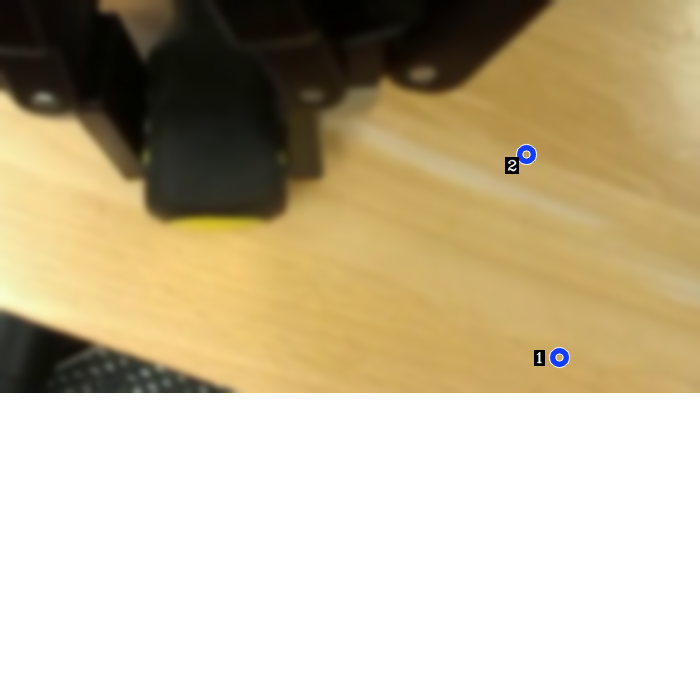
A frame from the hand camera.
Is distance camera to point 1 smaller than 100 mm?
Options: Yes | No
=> No
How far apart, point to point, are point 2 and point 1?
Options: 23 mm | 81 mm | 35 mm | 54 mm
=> 54 mm
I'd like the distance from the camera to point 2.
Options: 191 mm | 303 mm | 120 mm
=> 191 mm
